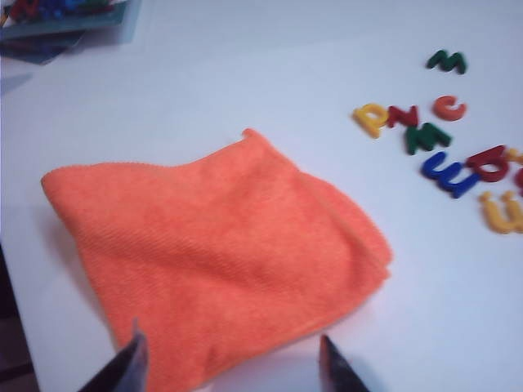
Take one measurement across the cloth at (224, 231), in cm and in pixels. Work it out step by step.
Actual size: about 15.7 cm
Edges: (95, 292), (329, 183)
Apparent size = sqrt((329 - 95)^2 + (292 - 183)^2) = 258 px
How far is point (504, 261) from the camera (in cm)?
22.3
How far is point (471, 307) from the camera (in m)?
0.208
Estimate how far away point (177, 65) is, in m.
0.371
